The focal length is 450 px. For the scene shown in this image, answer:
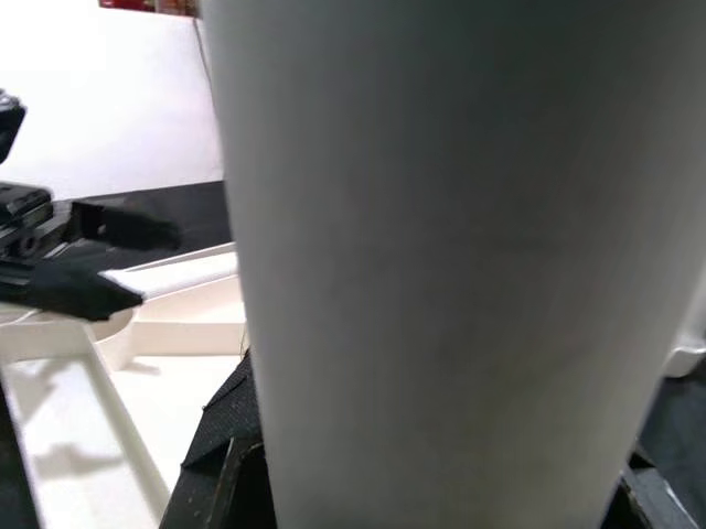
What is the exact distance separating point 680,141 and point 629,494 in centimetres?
4.9

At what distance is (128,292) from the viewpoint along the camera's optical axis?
0.234 meters

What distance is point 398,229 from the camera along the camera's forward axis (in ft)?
0.143

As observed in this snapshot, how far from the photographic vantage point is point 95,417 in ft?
0.917

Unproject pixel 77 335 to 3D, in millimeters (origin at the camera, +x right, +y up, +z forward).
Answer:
(-194, -55, 314)

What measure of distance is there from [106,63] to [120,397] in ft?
2.519

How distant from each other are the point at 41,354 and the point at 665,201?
370mm

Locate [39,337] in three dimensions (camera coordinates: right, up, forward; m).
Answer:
(-0.216, -0.056, 0.306)

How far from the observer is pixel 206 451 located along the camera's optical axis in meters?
0.065

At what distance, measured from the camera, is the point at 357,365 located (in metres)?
0.051

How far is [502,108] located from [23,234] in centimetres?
27.9

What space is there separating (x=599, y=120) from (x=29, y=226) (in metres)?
0.288

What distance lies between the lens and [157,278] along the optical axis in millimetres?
385

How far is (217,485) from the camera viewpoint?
0.199 feet

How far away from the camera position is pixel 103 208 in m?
0.295

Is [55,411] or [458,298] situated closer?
[458,298]

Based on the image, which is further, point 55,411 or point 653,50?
point 55,411

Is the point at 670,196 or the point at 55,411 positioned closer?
the point at 670,196

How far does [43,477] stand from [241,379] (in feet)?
0.809

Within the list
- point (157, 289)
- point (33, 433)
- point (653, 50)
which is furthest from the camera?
point (157, 289)

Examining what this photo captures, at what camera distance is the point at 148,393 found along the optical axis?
12.52 inches

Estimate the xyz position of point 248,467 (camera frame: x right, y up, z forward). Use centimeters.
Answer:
(-1.5, -3.0, 6.3)

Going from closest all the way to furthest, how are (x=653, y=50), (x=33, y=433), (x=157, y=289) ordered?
(x=653, y=50)
(x=33, y=433)
(x=157, y=289)
